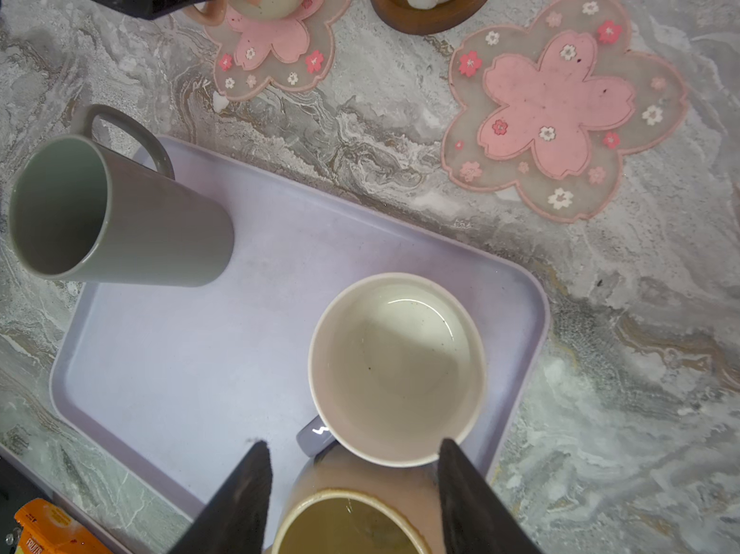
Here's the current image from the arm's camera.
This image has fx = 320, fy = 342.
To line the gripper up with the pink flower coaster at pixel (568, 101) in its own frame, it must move 89 mm up.
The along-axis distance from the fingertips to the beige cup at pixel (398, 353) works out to 123 mm.
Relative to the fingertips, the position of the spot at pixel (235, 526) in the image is lower.
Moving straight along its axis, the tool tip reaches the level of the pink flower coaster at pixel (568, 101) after 190 mm.
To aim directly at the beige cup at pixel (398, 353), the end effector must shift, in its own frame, down.
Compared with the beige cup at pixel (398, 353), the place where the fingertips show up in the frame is lower.
